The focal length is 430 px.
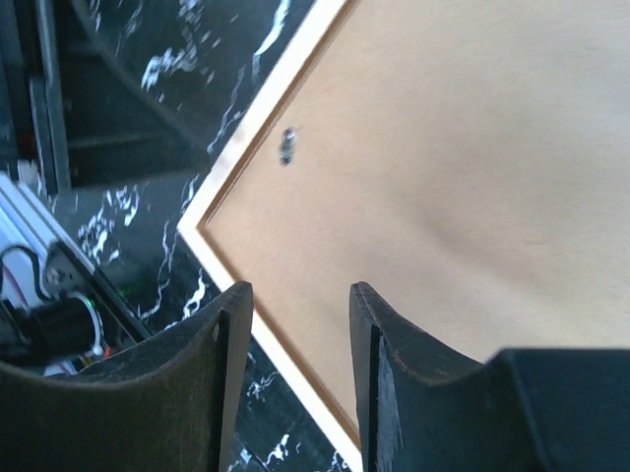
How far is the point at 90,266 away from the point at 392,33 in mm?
379

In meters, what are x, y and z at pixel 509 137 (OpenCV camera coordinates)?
(0.092, -0.047, 0.200)

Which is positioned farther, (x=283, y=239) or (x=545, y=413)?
(x=283, y=239)

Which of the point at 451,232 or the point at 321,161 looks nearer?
the point at 451,232

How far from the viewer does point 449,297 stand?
0.740ft

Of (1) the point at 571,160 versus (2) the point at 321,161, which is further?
(2) the point at 321,161

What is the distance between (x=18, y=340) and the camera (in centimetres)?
35.4

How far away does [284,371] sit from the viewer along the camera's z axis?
288 mm

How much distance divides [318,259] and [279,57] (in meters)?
0.132

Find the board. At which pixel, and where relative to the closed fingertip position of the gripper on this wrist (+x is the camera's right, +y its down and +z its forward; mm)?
(513, 147), offset (100, -61, 51)

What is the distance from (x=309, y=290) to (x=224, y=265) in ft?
0.226

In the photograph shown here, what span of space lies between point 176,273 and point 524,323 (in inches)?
10.72

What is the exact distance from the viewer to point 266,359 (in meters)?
0.322

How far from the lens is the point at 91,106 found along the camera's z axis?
0.637 feet

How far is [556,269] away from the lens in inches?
7.69

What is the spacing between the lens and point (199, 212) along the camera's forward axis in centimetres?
31.1

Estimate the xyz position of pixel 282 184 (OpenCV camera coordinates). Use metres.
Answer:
(-0.021, -0.033, 0.275)

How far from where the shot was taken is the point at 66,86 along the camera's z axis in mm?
185
